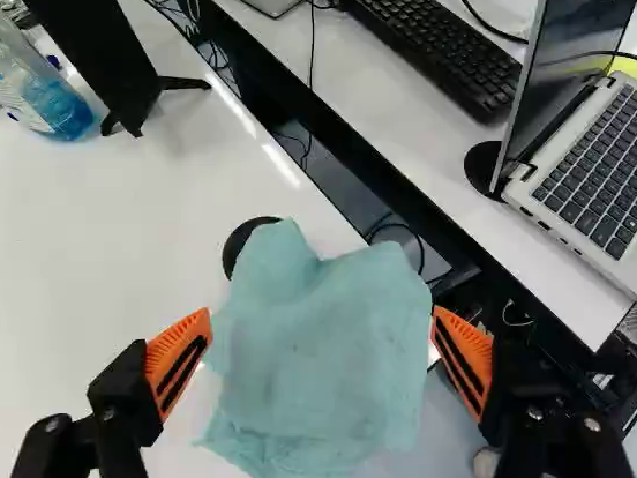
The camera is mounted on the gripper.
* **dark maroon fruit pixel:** No dark maroon fruit visible
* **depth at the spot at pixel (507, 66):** 38 cm
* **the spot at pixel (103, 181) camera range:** 34 cm
